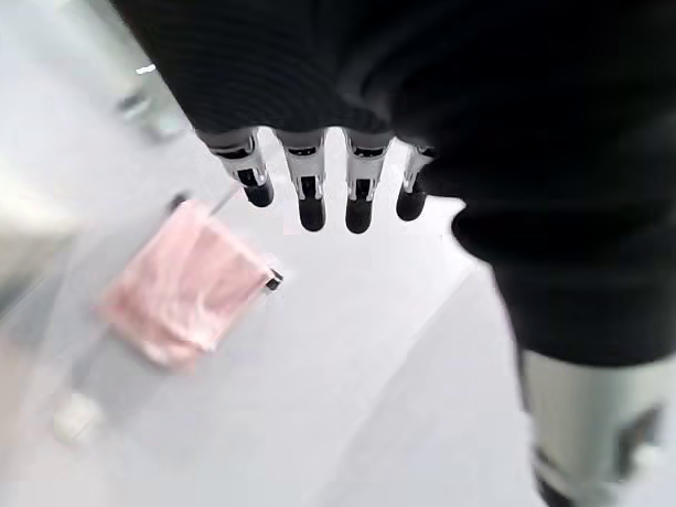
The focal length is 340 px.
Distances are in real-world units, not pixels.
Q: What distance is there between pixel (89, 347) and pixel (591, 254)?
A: roughly 36.9 inches
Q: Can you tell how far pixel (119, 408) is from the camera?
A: roughly 30.7 inches
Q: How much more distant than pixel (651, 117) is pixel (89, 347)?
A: roughly 28.1 inches
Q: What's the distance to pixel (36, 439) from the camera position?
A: roughly 27.8 inches
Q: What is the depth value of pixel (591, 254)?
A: roughly 2.6 inches
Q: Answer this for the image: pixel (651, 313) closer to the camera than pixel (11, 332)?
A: yes
